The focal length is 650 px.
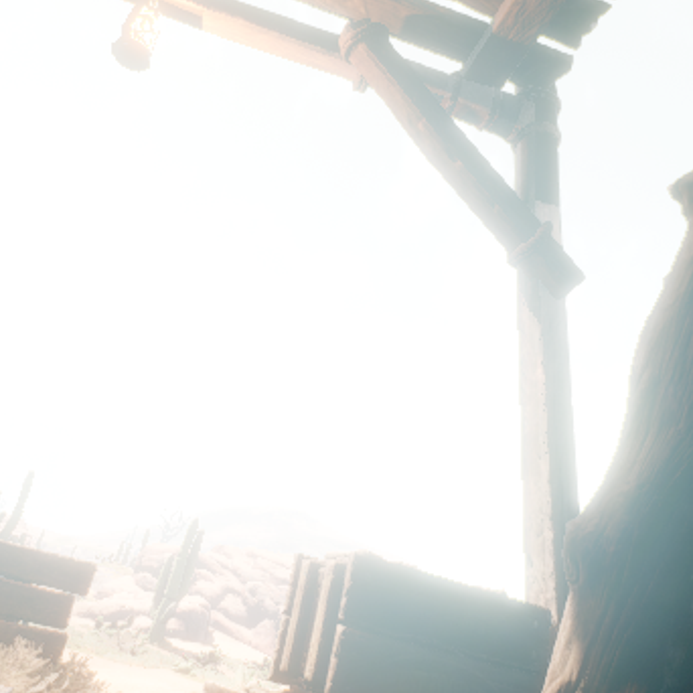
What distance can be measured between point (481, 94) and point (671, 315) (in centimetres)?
255

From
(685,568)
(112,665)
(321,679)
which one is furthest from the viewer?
(112,665)

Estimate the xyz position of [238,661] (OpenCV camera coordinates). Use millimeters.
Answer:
(-3136, 8915, 18463)

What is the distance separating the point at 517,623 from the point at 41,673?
260 cm

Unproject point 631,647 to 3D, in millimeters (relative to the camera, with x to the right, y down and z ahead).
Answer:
(994, 1058, 2388)

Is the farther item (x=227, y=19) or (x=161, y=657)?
(x=161, y=657)

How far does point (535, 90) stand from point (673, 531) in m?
3.25

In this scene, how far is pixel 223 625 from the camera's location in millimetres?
28139

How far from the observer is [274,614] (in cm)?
2936

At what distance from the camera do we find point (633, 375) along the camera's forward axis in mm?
2589

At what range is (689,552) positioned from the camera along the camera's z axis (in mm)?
2376

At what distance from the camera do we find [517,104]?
4.50m

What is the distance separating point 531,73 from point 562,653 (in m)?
3.64

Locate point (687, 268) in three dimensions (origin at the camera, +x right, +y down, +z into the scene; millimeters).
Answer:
(1253, -292, 2479)

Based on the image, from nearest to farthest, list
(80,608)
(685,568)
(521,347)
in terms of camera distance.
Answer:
1. (685,568)
2. (521,347)
3. (80,608)

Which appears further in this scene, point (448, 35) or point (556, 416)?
point (448, 35)

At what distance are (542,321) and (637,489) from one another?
1560 millimetres

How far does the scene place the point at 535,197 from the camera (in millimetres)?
4209

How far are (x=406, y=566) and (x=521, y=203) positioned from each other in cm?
228

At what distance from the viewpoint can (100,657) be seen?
1199cm

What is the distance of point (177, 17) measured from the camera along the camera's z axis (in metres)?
4.16

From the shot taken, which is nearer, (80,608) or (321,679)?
(321,679)

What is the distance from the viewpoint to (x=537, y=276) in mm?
3962
